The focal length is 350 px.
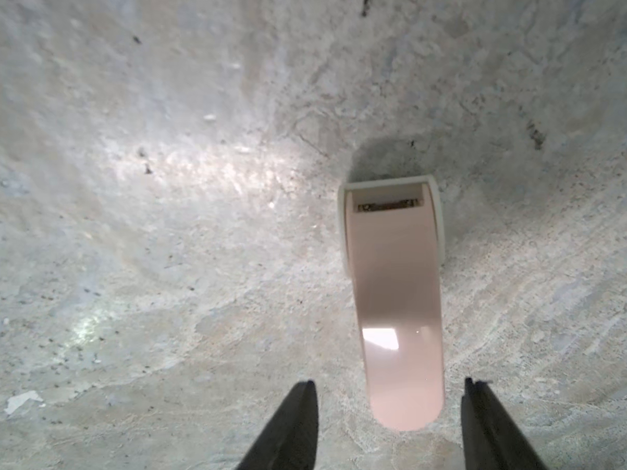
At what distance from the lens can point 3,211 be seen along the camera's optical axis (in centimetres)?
12.7

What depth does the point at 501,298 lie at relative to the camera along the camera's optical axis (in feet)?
0.43

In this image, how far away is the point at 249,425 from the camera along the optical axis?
19.3cm

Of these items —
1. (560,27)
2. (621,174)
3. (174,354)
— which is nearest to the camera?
(560,27)

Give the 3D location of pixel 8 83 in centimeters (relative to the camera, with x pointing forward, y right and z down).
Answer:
(10.3, -7.5, -3.6)

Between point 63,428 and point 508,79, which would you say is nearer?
point 508,79

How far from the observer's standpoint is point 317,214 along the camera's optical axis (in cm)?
11.7

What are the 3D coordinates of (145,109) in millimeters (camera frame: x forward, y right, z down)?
(103, -44, -32)

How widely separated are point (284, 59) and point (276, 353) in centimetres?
11.1

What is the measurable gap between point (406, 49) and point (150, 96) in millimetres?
68

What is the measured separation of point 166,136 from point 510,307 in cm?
13.5

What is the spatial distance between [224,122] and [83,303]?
9.0cm

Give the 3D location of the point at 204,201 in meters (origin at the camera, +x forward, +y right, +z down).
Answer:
(0.118, -0.032, -0.010)

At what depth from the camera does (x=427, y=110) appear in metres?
0.09

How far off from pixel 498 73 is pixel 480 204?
0.131ft

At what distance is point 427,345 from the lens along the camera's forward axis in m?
0.10

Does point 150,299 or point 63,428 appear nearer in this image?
point 150,299

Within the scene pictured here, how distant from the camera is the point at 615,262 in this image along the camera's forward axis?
0.12 m

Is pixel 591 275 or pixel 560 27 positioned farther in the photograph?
pixel 591 275

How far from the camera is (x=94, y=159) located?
11.3 centimetres

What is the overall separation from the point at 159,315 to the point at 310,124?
0.308ft

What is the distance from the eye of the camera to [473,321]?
0.14 meters

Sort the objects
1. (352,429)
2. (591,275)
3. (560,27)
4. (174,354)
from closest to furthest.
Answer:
1. (560,27)
2. (591,275)
3. (174,354)
4. (352,429)
